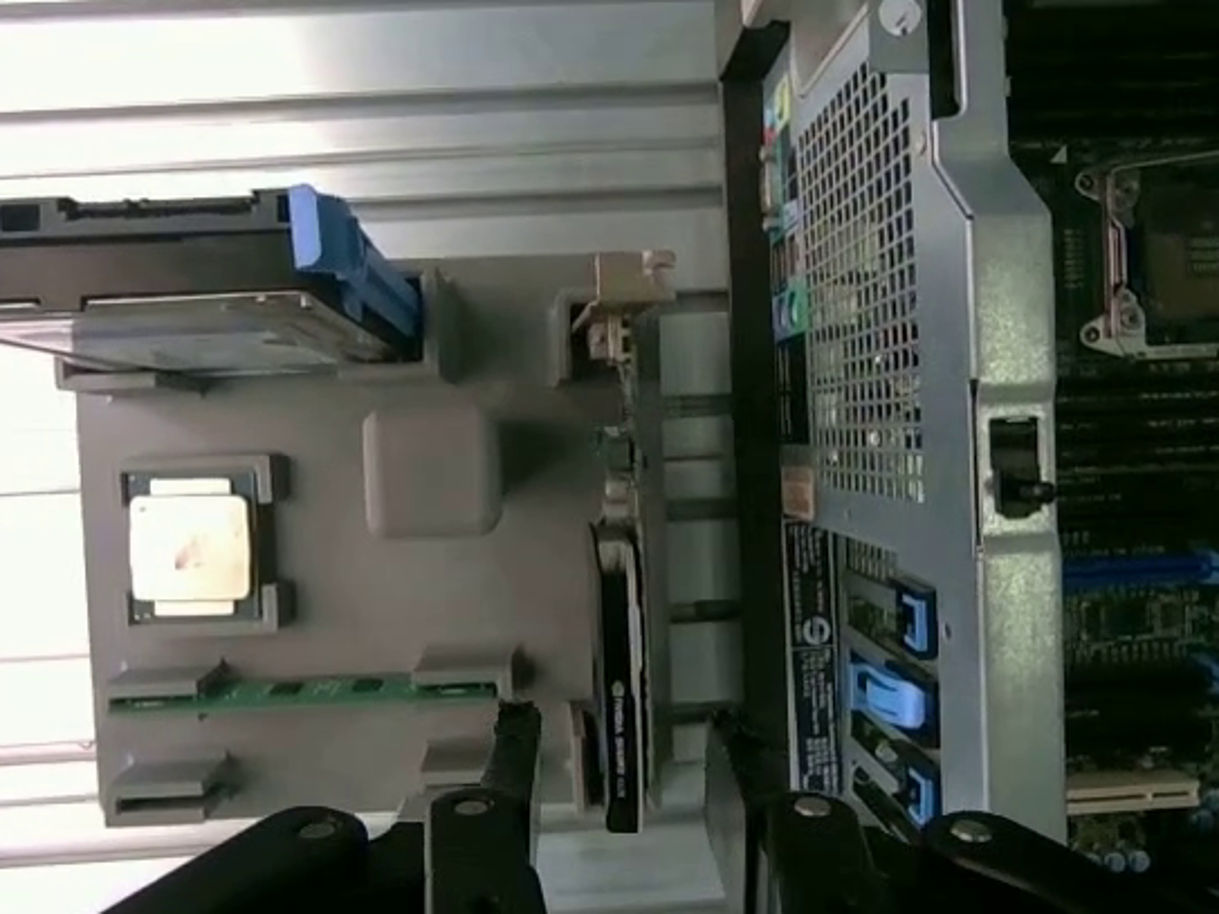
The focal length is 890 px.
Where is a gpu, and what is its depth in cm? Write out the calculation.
Position in the image: (625, 670)
Opposite edges: (614, 523), (627, 831)
Apparent span = sqrt((627 - 614)^2 + (831 - 523)^2) = 308 px
Actual span: about 9.4 cm
Depth = focal length * actual span / apparent span = 890 * 9.4 / 308 = 27.2 cm
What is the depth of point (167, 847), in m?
0.34
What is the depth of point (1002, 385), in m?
0.17
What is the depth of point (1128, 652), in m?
0.33
